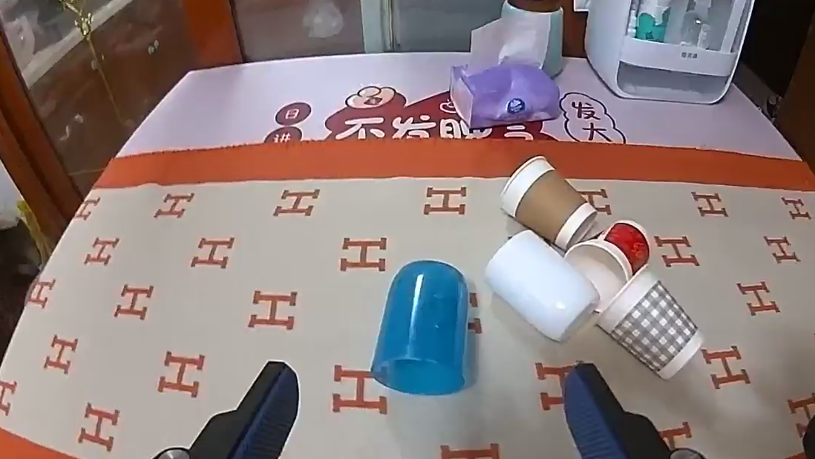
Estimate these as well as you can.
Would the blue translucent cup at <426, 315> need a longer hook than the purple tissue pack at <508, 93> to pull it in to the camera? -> no
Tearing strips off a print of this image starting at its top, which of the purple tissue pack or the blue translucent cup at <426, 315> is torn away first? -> the purple tissue pack
